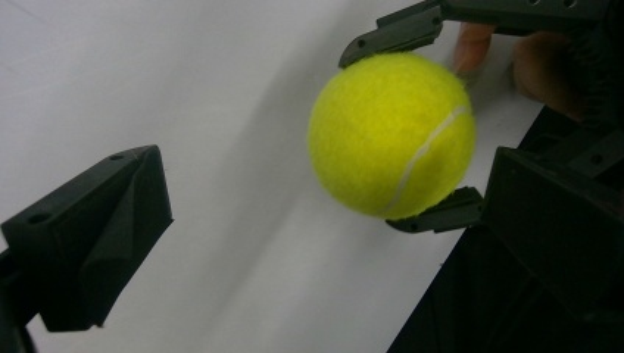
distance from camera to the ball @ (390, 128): 10cm
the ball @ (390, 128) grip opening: 6cm
